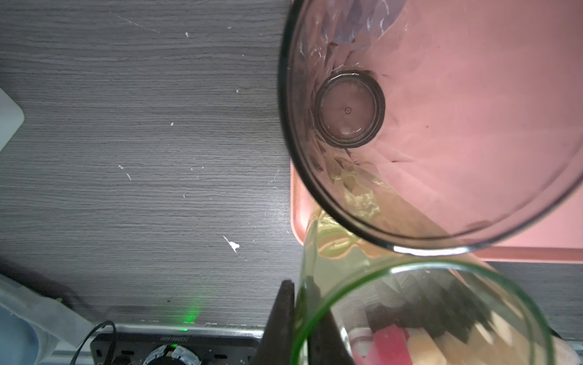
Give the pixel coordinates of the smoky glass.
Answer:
(348, 110)

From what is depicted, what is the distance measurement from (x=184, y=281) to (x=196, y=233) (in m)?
0.060

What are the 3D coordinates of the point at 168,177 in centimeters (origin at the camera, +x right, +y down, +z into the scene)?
(-12.1, -0.5, 21.1)

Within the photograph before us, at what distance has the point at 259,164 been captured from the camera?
202 mm

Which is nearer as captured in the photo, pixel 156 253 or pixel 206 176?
pixel 206 176

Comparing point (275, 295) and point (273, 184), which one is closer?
point (273, 184)

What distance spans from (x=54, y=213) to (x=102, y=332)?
0.469ft

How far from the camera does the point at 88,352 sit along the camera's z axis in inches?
10.82

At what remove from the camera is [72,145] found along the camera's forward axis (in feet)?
0.682

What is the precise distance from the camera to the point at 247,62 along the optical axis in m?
0.178

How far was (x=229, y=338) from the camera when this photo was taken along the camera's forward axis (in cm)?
25.9

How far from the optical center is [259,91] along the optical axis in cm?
18.4

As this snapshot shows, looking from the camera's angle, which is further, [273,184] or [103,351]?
[103,351]

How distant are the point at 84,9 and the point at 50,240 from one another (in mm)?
221

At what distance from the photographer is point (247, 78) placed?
18.2 cm

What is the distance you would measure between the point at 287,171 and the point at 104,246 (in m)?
0.215

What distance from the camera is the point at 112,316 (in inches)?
10.33

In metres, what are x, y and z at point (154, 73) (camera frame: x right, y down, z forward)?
(-0.120, -0.090, 0.185)
